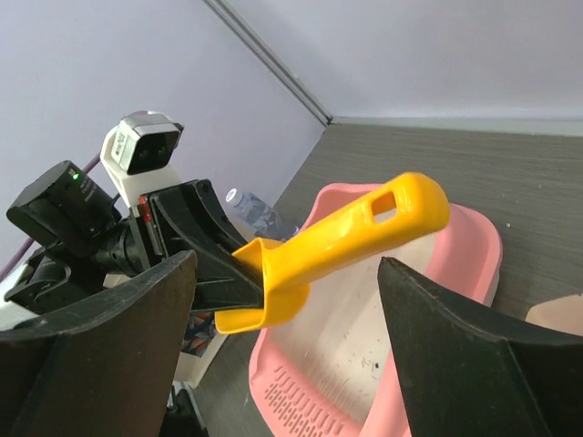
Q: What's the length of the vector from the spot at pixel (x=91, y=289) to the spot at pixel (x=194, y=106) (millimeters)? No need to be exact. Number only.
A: 595
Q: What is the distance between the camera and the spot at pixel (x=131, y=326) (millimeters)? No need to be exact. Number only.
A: 89
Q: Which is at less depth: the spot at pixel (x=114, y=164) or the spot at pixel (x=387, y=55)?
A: spot at pixel (x=114, y=164)
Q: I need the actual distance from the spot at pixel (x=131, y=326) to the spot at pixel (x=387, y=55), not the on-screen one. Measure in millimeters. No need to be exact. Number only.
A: 653
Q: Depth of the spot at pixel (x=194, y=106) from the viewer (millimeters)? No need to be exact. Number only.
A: 836
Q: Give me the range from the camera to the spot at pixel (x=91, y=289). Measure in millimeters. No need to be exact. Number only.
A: 343
